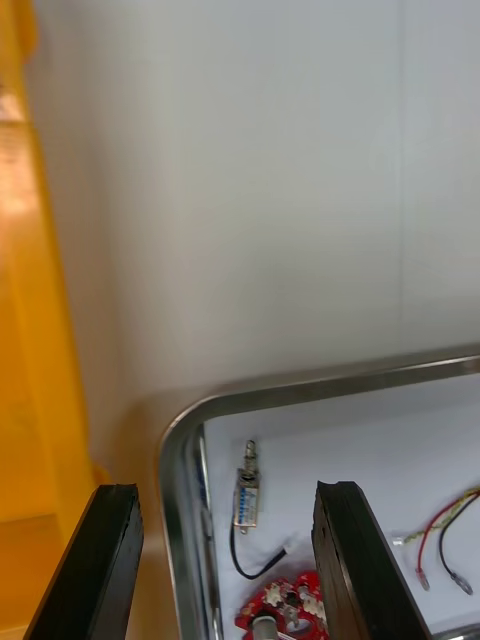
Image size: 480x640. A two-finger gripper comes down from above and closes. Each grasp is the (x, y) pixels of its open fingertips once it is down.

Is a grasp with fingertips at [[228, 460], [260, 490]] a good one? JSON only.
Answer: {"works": false, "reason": "slips"}

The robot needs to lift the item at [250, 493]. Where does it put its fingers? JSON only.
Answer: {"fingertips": [[215, 485], [271, 492]]}

